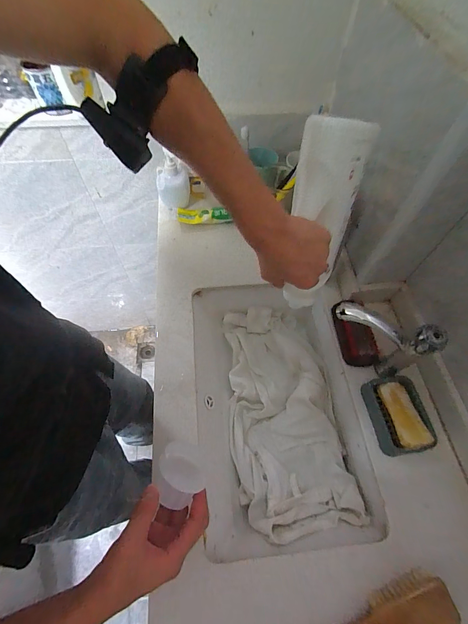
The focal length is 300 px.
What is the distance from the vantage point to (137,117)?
0.923ft

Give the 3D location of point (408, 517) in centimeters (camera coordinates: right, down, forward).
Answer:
(25.3, 29.8, 43.8)

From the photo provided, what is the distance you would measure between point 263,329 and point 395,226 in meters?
0.320

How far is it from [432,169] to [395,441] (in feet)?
1.279

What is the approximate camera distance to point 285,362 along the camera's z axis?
639 millimetres

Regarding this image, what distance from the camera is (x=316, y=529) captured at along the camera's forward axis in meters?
0.470

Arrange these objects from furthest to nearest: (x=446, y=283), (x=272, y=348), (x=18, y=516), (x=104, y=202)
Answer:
(x=104, y=202) > (x=272, y=348) > (x=446, y=283) > (x=18, y=516)

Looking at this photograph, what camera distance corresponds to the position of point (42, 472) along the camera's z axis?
35.2cm

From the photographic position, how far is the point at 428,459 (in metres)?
0.478

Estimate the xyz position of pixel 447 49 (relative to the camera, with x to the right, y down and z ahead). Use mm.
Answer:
(250, -308, 351)

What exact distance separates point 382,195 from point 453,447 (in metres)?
0.412

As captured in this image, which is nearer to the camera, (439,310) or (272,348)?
(439,310)

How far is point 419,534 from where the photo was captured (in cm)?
42.6

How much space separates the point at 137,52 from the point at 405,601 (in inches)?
25.32

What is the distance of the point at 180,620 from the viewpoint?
39.8 centimetres

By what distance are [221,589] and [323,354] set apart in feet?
1.411

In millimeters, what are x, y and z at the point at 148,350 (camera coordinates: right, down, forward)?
(-385, 174, 1349)

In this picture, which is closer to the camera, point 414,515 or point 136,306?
point 414,515

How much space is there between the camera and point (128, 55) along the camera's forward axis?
247 millimetres

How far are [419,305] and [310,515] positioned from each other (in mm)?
403

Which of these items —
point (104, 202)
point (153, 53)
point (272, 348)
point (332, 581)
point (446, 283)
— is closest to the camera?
point (153, 53)

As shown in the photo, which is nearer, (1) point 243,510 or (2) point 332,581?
(2) point 332,581

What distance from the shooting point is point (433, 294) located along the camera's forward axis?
1.670 ft
